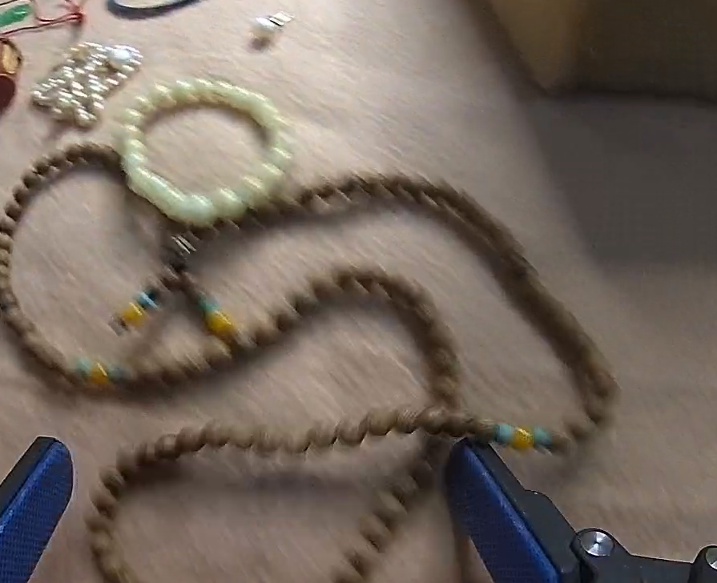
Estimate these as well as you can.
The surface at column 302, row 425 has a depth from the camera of 12.8 centimeters.
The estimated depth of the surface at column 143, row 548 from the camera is 11.4 centimeters.
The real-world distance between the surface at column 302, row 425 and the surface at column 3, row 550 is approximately 8.1 centimeters.
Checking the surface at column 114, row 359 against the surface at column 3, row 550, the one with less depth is the surface at column 3, row 550.
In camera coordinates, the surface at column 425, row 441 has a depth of 12.7 centimeters.
